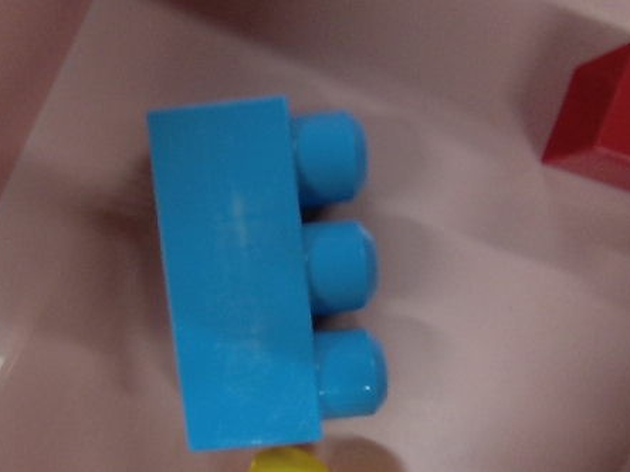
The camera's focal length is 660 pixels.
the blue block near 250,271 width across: 6 centimetres
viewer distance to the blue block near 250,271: 19 centimetres
